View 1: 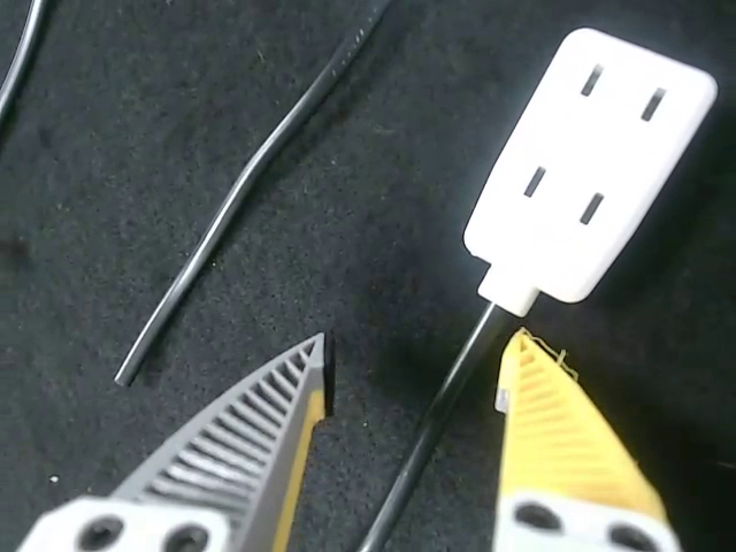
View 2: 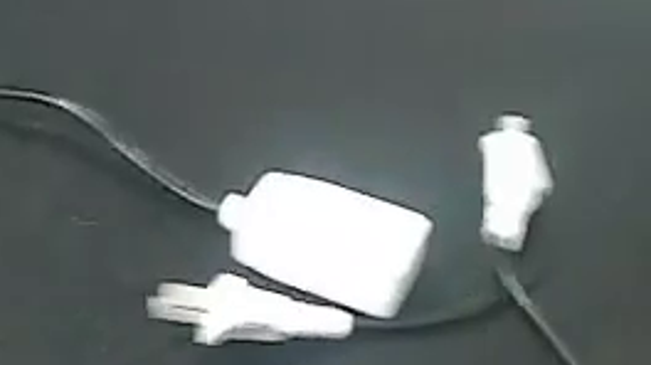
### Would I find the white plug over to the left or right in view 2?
right

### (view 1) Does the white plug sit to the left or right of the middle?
right

